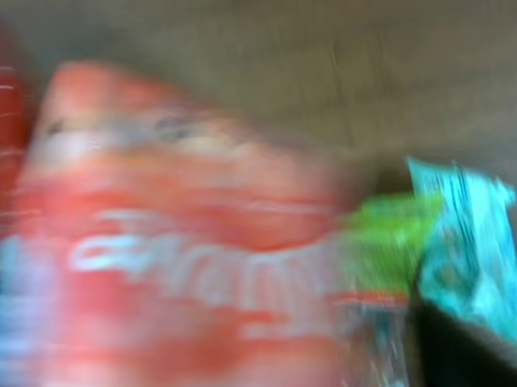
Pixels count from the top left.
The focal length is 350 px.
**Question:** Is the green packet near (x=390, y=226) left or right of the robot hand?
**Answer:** Right.

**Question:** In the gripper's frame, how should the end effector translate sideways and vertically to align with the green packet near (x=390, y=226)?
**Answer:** Right 0.065 m and down 0.049 m.

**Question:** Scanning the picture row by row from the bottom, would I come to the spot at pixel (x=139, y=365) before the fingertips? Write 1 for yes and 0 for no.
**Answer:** 1.

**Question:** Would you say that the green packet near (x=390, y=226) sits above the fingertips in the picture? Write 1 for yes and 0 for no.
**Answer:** 1.

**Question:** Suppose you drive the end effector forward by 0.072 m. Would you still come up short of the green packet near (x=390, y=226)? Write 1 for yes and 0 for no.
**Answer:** 1

